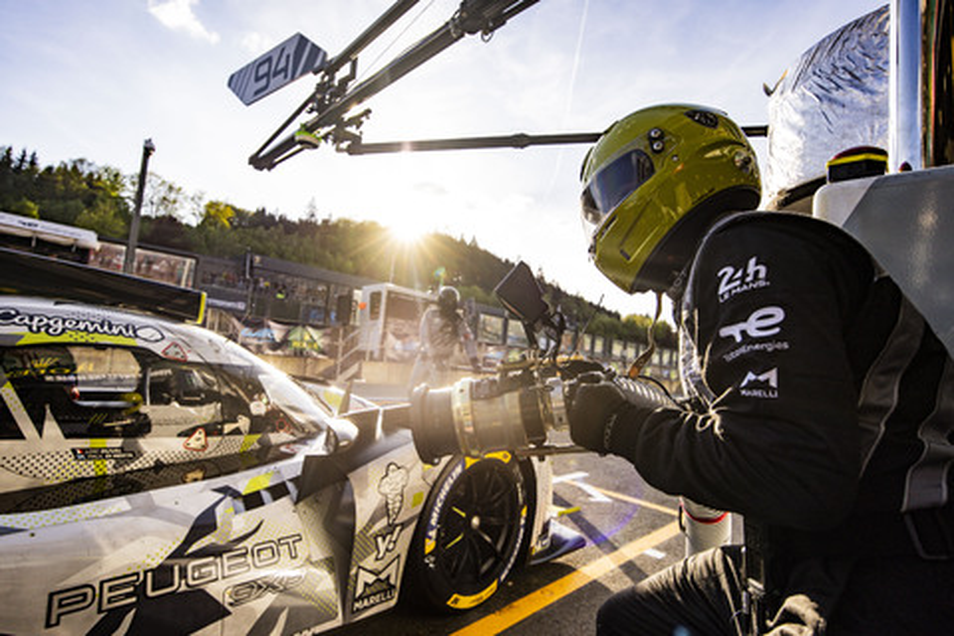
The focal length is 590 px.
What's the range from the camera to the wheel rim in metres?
I'd say 2.51 metres.

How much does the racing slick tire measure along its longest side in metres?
I make the racing slick tire about 0.70 metres.

